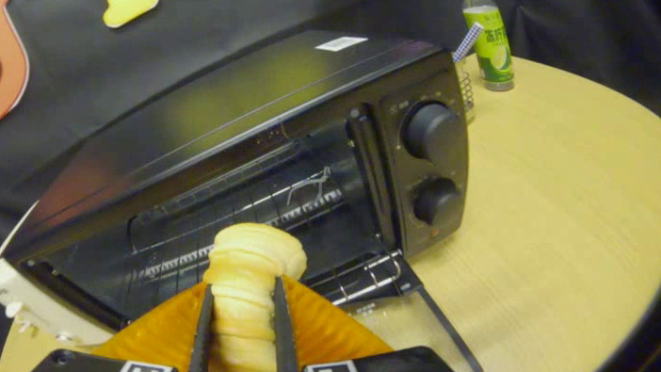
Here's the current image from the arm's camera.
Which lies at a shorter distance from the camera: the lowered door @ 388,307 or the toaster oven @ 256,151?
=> the toaster oven
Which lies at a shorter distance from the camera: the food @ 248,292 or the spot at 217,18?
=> the food @ 248,292
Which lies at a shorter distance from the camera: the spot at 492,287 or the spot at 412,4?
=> the spot at 492,287
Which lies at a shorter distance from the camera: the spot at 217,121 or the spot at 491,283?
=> the spot at 217,121
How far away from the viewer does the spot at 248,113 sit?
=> 14 centimeters
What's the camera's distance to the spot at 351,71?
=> 15 centimeters
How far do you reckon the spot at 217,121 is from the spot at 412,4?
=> 61 centimeters
